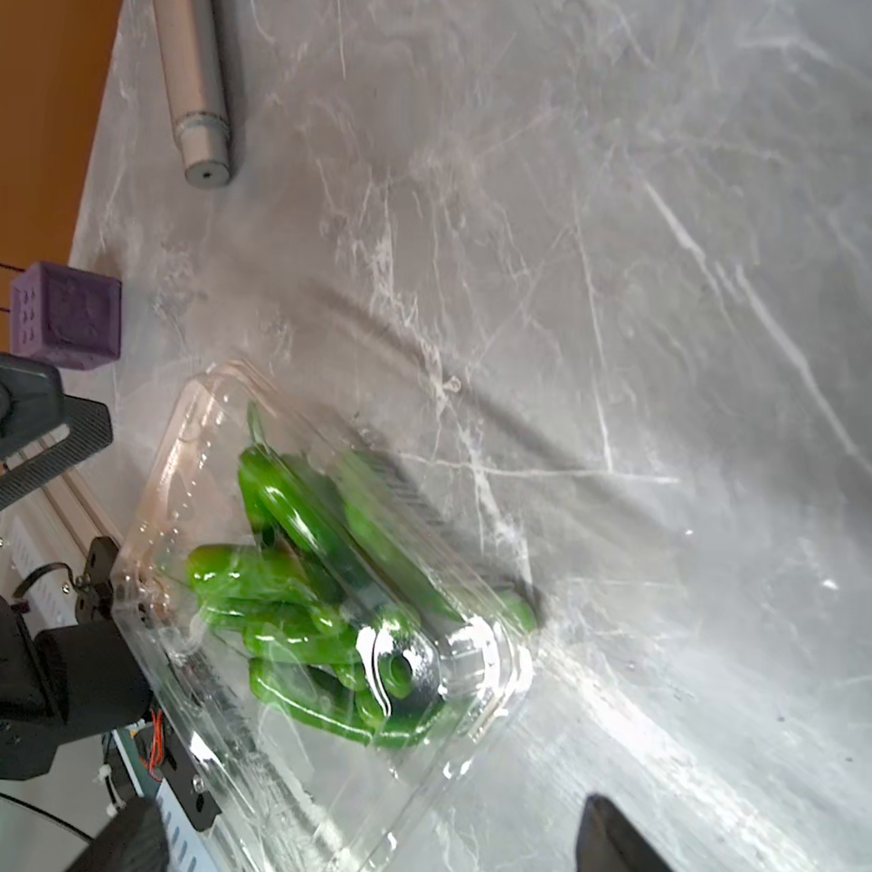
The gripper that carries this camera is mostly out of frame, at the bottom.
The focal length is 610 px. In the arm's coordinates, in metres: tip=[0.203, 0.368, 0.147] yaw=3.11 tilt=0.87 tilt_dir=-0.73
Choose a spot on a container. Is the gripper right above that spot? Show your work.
Container: pixel (321, 799)
Going straight down, the gripper lands at: (654, 673)
Error right in the image ≈ -0.154 m
Error up in the image ≈ -0.081 m
Image right, in the arm's axes = (cos(yaw), sin(yaw)) = (cos(3.11), sin(3.11)) = (-1.000, 0.032)
Image up, in the arm's axes = (-sin(yaw), cos(yaw)) = (-0.032, -1.000)
Move = error right × image right + error up × image up = -0.154 × (-1.000, 0.032) + (-0.081) × (-0.032, -1.000) = (0.157, 0.076) m
New position = tip + move = (0.203, 0.368) + (0.157, 0.076) = (0.360, 0.444) m
Length of the move = √(0.157² + 0.076²) = 0.174 m
Lined up (within 0.02 m)? 0.174 ≥ 0.02, so no
